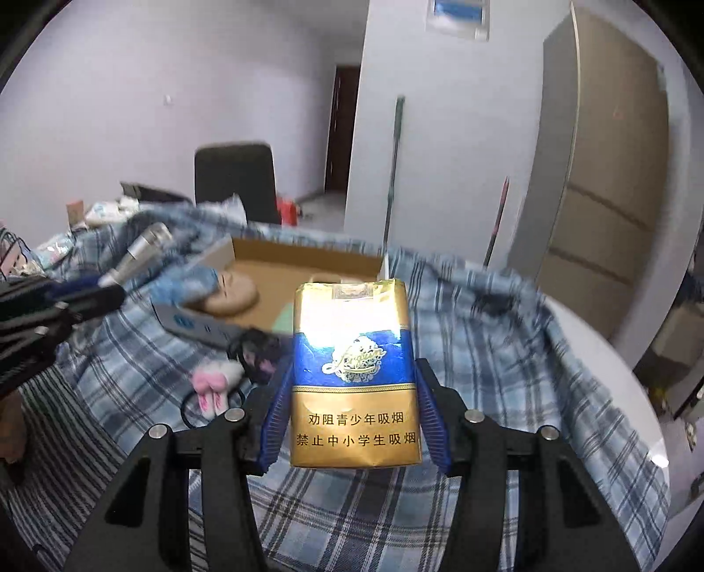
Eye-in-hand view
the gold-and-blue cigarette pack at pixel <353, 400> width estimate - 4.9 centimeters.
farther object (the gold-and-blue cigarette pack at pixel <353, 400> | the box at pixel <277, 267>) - The box.
